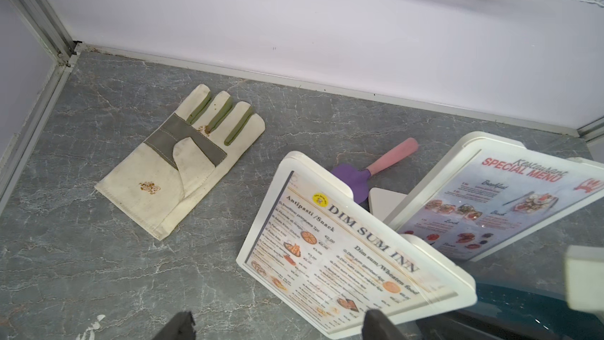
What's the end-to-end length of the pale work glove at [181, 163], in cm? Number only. 24.4
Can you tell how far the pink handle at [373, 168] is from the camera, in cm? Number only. 43.0
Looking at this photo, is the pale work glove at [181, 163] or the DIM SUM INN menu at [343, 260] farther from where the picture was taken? pale work glove
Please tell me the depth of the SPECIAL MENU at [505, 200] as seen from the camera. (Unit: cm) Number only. 26.9
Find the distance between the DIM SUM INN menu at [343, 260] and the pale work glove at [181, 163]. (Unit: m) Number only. 0.287
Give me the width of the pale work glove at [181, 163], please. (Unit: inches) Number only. 5.2
